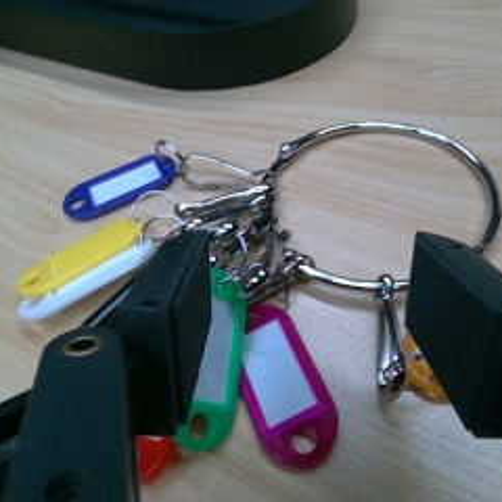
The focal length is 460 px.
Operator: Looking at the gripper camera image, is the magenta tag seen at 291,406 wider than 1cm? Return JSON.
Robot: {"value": true}
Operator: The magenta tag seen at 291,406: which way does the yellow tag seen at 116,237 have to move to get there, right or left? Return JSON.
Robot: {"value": "right"}
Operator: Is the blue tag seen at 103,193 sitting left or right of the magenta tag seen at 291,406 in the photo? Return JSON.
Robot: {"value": "left"}
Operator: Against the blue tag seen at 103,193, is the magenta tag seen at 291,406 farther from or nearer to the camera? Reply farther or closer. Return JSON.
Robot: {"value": "closer"}
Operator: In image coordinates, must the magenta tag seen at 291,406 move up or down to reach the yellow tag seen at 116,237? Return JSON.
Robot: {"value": "up"}
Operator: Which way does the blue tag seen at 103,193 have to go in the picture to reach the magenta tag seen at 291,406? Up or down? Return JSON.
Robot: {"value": "down"}
